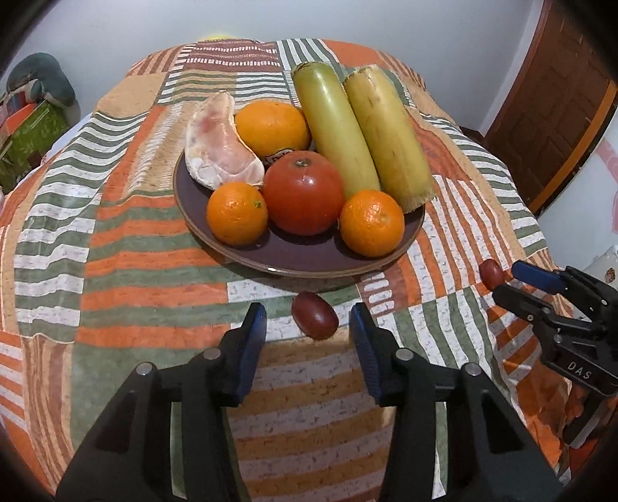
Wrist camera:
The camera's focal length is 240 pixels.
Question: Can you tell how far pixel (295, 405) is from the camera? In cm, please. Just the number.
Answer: 9.8

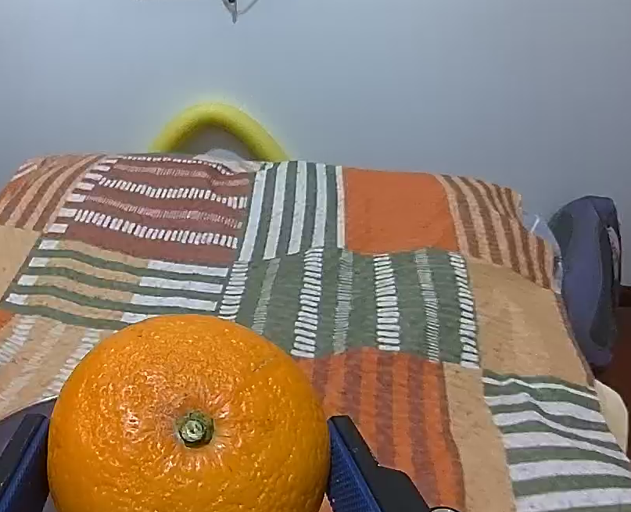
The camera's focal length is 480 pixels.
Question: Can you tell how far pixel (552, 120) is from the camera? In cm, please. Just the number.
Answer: 122.1

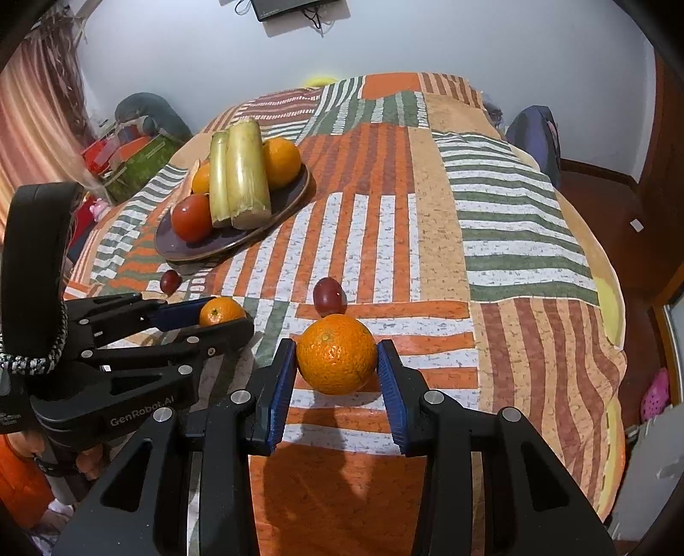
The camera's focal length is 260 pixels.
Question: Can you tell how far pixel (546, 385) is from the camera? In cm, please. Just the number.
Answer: 10.3

